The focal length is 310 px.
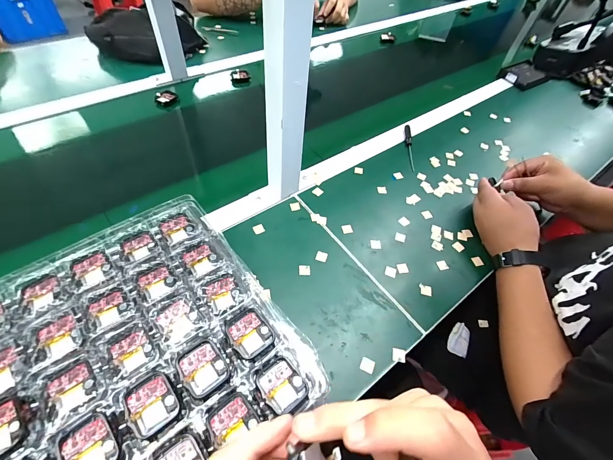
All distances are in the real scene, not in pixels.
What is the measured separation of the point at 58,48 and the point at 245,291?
0.95m

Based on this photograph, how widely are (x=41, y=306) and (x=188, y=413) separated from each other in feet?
0.63

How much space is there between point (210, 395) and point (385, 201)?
0.41 meters

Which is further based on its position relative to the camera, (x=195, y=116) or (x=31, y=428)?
(x=195, y=116)

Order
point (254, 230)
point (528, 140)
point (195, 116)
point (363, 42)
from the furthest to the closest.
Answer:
point (528, 140) → point (363, 42) → point (195, 116) → point (254, 230)

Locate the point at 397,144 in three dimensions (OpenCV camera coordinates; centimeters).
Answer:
(18.9, -17.8, 63.6)

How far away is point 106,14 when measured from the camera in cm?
76.7

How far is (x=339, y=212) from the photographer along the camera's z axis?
1.728ft

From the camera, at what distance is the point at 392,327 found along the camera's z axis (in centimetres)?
41.5

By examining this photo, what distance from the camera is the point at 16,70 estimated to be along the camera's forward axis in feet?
2.57

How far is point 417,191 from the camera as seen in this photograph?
1.888 feet

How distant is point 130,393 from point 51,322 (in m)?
0.12

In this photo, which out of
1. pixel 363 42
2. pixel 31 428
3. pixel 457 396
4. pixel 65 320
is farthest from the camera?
pixel 363 42

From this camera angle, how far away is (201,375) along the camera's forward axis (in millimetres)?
277

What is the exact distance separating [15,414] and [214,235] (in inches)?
8.91

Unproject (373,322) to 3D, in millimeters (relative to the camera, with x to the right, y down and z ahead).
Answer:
(91, 126, 417)

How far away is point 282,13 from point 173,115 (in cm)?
58.5

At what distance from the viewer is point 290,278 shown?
0.44m

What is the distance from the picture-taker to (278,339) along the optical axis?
0.995 feet

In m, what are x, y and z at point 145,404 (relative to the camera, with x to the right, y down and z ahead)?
(-0.137, 0.147, 0.259)

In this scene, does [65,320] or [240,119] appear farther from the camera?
[240,119]

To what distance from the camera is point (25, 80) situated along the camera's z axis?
79.8 centimetres

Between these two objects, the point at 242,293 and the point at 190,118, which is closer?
the point at 242,293
